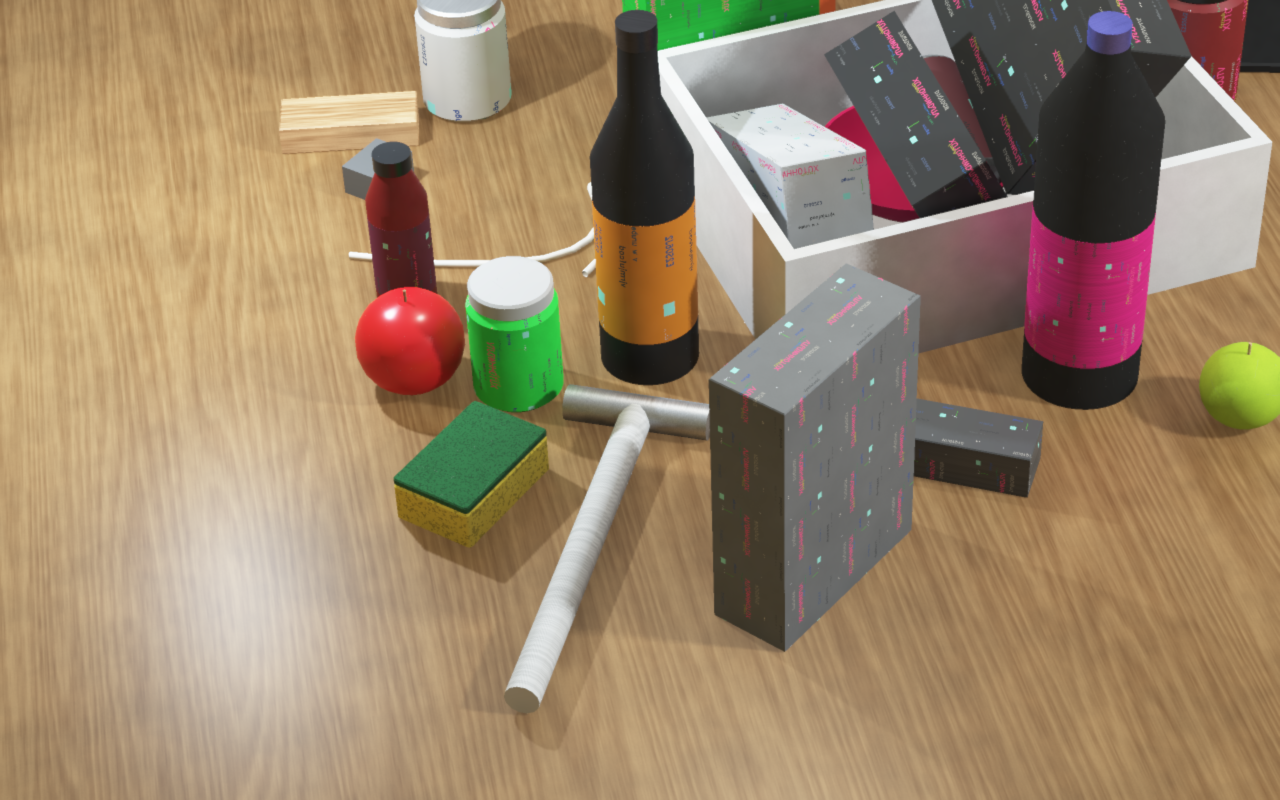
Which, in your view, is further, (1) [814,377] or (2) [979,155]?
(2) [979,155]

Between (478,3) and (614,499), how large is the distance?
545 millimetres

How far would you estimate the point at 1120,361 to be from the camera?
2.041m

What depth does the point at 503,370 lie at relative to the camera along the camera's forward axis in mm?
2050

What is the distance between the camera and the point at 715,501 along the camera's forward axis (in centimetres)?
183.8

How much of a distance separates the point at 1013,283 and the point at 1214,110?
0.729ft

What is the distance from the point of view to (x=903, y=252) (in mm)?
2052

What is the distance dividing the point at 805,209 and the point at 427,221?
0.296 m

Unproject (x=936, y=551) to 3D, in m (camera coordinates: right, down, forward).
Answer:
(0.209, 0.107, 1.951)

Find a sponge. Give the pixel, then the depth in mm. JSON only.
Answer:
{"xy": [471, 473], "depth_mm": 1973}

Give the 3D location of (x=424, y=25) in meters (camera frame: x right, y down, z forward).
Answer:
(-0.182, -0.316, 2.331)

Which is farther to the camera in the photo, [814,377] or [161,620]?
[161,620]

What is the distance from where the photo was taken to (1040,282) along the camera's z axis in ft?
6.606

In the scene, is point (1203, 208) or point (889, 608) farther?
point (1203, 208)

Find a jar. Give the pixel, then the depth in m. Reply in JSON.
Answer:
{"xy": [514, 334], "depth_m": 2.027}

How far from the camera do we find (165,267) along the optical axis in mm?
2238

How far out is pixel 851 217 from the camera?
6.835ft

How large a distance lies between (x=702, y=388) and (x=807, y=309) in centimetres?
28.6

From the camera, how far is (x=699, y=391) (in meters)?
2.095
